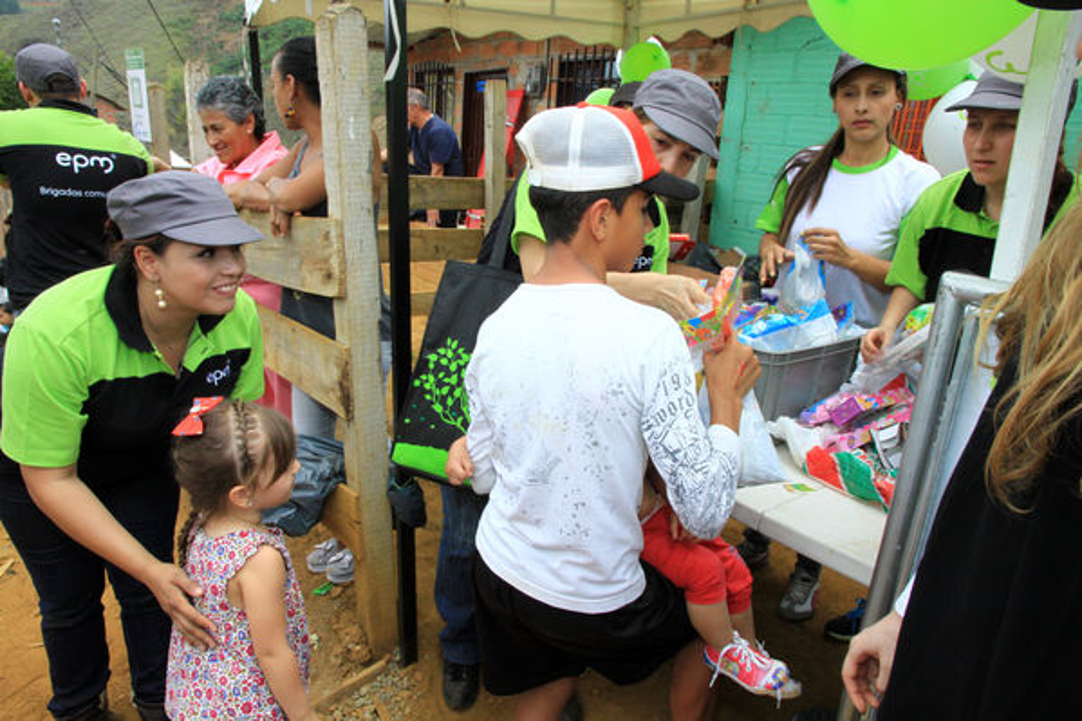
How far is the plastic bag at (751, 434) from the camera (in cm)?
157.0
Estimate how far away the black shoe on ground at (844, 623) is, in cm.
291.2
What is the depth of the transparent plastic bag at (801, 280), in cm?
208.4
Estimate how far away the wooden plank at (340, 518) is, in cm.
250.8
